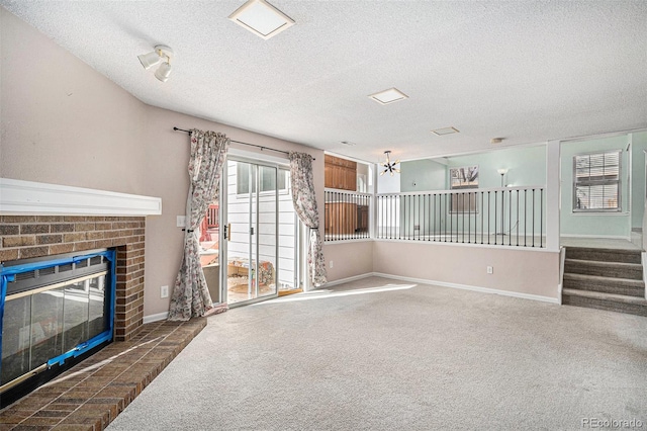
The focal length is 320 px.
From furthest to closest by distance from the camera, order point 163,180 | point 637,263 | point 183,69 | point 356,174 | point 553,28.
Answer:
1. point 356,174
2. point 637,263
3. point 163,180
4. point 183,69
5. point 553,28

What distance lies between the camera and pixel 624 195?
7152mm

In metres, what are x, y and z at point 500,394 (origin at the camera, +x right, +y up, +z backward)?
(1.23, -1.24, -2.23)

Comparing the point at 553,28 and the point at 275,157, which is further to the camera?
the point at 275,157

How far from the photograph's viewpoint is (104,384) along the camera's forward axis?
219cm

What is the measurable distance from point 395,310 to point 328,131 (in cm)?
261

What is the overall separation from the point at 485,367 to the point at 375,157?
14.9 ft

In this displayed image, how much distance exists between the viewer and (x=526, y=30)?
6.94ft

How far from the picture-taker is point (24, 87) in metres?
2.08

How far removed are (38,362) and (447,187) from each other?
10.0 m

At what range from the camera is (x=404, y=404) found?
6.91ft

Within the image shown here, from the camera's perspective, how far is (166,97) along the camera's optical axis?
10.9ft

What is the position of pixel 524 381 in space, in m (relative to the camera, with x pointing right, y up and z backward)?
(1.49, -1.24, -2.39)

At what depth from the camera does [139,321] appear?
326 cm

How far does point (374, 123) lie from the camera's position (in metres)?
4.22

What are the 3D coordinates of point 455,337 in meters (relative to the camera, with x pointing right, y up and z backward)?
(1.35, -1.25, -3.29)

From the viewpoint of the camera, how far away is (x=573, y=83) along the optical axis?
290cm

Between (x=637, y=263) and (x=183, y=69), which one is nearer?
(x=183, y=69)

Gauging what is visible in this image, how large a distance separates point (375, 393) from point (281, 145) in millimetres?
3776

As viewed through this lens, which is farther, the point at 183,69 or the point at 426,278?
the point at 426,278

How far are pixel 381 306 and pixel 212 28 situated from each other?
3.73 metres

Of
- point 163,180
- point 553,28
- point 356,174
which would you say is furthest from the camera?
point 356,174

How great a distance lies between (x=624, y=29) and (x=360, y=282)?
15.8 feet
